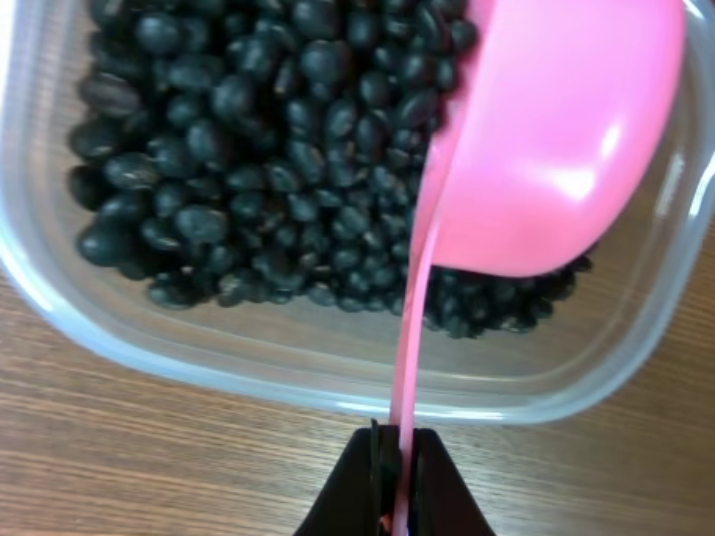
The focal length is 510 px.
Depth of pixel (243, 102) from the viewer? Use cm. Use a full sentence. The camera sees pixel (243, 102) at a depth of 10.9 centimetres.
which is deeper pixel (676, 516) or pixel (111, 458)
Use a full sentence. Between pixel (676, 516) and pixel (111, 458), the more distant from the lens is pixel (676, 516).
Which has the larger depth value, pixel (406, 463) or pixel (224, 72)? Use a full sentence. Between pixel (406, 463) and pixel (224, 72), the greater distance from the camera belongs to pixel (224, 72).
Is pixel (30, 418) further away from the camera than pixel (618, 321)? yes
